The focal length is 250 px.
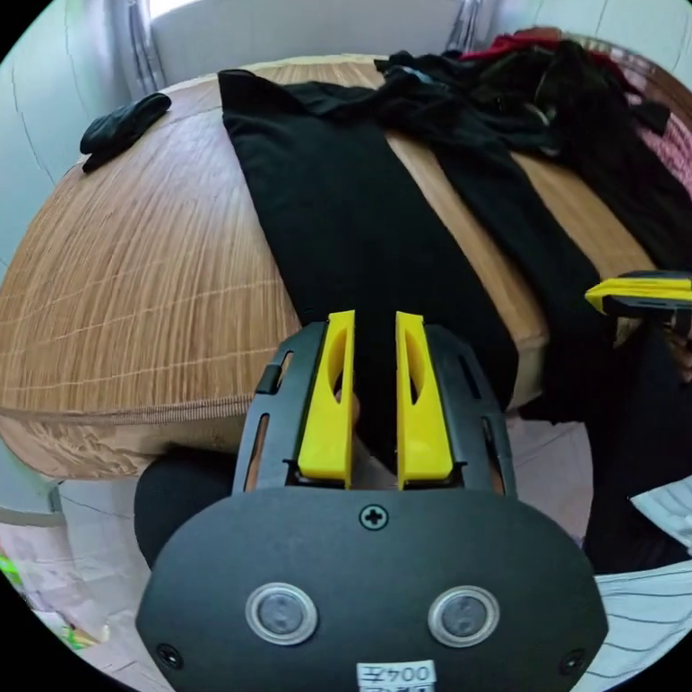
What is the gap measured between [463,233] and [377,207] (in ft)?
0.397

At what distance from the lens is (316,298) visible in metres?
0.244

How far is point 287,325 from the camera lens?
241 millimetres

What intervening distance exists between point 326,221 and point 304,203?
4.6 cm

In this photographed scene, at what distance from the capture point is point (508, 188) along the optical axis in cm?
30.0

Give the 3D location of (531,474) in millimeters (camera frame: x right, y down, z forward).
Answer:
(693, 521, 743)

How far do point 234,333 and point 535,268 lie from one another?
1.173 ft

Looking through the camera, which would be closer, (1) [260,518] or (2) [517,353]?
(1) [260,518]

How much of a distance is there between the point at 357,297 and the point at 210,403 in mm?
171

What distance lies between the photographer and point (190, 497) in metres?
0.191

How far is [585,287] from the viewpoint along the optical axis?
0.778 feet

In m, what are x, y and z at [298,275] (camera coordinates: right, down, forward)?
(-0.051, -0.072, 0.254)

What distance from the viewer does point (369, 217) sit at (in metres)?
0.283

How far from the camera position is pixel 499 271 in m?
0.266

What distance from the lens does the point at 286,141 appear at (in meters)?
0.348

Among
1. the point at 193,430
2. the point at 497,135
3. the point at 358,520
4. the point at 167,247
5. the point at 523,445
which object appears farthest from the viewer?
the point at 523,445

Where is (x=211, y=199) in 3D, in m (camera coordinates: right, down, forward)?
(-0.216, -0.219, 0.322)

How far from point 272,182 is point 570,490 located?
4.571 feet

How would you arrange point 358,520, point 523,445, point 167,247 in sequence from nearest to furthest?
point 358,520 < point 167,247 < point 523,445

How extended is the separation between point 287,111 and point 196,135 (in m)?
0.253

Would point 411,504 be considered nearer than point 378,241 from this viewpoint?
Yes

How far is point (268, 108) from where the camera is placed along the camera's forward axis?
1.319ft

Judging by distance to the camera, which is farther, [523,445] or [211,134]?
[523,445]
